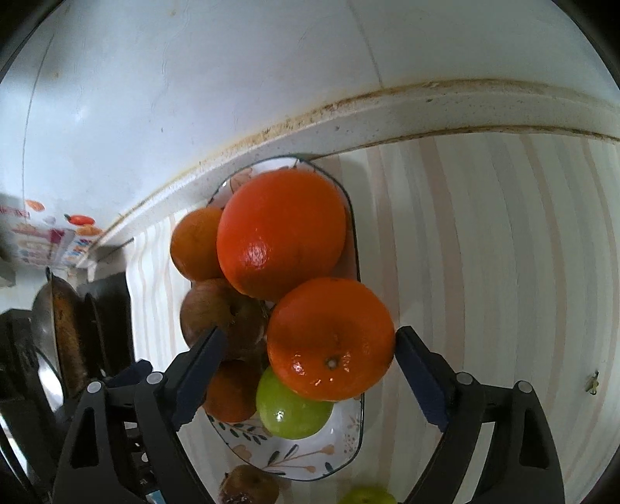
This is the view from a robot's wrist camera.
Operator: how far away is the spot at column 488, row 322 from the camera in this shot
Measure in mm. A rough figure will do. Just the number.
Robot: 125
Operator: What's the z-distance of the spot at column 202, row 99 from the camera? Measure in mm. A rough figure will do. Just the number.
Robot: 123
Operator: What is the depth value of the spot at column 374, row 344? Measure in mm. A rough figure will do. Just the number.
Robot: 92
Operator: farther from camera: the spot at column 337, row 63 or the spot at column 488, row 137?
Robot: spot at column 488, row 137
